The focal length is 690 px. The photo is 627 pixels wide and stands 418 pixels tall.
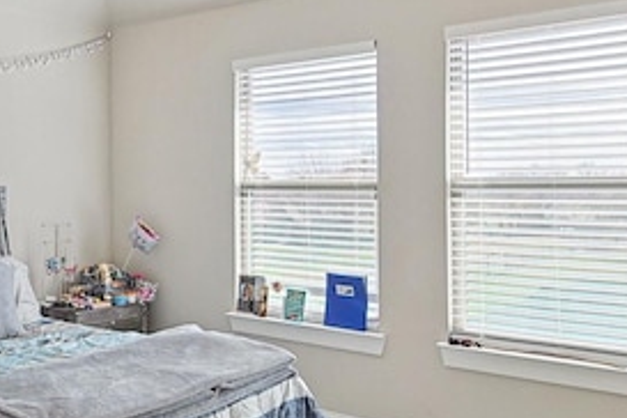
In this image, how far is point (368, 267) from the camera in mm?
3745

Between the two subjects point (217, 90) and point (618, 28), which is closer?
point (618, 28)

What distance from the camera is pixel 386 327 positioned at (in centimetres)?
365

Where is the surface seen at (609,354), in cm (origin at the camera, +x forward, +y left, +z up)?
(322, -119, -60)

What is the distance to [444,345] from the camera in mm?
3498

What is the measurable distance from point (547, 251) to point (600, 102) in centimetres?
68

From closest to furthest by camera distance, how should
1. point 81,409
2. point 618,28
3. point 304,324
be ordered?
point 81,409
point 618,28
point 304,324

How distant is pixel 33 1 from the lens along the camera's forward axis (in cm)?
385

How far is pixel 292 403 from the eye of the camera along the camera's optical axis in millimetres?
2607

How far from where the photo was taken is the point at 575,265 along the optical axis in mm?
3287

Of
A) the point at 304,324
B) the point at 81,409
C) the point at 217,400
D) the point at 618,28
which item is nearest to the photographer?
the point at 81,409

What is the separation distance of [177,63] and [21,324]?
195 cm

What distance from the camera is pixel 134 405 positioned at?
1959 millimetres

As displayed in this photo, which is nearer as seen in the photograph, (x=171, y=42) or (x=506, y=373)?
(x=506, y=373)

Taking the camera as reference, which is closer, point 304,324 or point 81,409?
point 81,409

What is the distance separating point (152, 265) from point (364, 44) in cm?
191

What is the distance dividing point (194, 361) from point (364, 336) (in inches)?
56.7

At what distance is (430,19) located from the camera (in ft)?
11.5

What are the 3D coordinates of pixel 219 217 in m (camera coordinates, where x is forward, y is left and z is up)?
(4.10, 0.58, -0.05)

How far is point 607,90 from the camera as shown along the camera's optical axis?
318cm

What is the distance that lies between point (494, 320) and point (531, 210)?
0.54 meters

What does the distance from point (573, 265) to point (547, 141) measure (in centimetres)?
55

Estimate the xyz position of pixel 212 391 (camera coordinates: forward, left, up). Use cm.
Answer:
(224, 34, -59)
